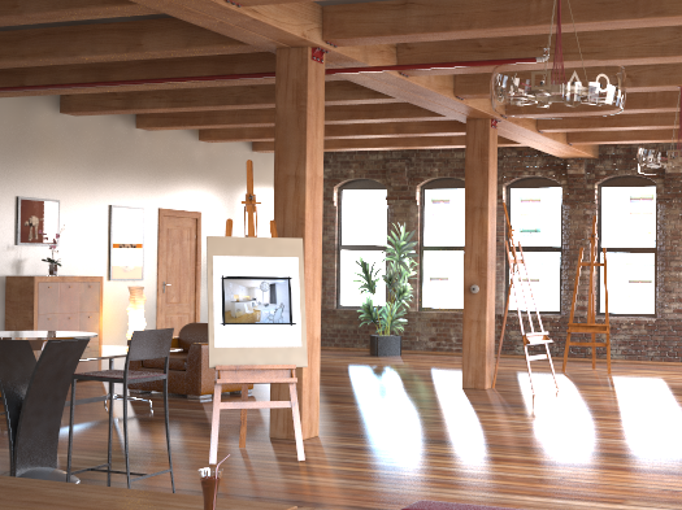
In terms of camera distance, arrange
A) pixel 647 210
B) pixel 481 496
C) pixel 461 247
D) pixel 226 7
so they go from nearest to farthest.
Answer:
pixel 481 496
pixel 226 7
pixel 647 210
pixel 461 247

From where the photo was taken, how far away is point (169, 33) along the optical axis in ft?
31.5

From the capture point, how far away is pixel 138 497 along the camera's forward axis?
13.1ft

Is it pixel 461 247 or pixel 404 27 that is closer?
pixel 404 27

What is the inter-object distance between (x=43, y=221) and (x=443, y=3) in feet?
21.9

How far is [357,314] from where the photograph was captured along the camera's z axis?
62.4 feet

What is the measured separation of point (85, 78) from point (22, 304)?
2723 millimetres

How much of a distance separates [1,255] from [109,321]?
207cm

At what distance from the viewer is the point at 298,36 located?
28.5ft

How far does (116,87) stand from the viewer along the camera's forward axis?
11711 millimetres

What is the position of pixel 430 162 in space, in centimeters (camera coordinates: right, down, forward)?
(145, -148, 1846)

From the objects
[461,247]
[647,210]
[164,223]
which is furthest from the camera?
[461,247]

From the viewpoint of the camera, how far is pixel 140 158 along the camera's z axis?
15.2 meters

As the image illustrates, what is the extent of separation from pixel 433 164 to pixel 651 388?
6.40 metres

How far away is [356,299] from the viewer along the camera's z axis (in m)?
19.2

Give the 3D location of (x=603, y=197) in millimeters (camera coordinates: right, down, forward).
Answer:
(4028, -878, 17425)

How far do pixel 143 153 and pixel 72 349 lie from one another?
8.42 m

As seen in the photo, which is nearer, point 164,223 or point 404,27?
point 404,27

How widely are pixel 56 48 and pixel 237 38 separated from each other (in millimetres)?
2114

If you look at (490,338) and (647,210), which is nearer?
(490,338)

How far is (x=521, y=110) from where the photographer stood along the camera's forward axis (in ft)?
23.4

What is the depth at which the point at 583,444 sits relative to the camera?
888cm

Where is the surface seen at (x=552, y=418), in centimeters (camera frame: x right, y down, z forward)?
(195, 150, 1046)
